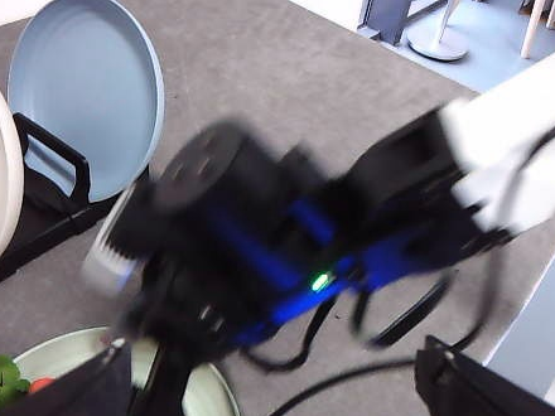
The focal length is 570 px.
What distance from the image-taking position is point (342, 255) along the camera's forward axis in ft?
0.963

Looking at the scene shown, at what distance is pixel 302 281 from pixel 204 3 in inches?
32.51

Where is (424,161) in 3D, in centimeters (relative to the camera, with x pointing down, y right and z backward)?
(-2.1, 6.8, -26.5)

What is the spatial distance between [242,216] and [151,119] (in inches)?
11.92

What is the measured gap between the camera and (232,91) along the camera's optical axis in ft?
2.651

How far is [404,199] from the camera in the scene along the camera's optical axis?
0.266 m

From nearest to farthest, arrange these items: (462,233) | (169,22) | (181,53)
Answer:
(462,233)
(181,53)
(169,22)

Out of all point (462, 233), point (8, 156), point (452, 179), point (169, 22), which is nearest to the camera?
point (452, 179)

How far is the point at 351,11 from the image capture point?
1701mm

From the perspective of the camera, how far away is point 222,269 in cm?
28.8

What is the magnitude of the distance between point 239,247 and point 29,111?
422 millimetres

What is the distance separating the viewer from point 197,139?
0.979 ft

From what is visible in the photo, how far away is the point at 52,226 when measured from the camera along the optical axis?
549 mm

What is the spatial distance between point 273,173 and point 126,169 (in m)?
0.323

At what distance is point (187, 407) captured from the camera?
0.441m

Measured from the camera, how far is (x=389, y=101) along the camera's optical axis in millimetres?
845

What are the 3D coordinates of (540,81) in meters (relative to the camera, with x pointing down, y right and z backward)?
(-0.059, 0.123, -0.273)

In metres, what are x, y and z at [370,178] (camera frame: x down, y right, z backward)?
(-0.014, 0.044, -0.272)

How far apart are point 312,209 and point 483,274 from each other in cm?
39.4

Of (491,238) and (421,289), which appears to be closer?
(491,238)

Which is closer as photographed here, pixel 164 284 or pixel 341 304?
pixel 164 284

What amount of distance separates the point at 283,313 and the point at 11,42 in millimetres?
696

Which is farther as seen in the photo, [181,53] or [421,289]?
[181,53]
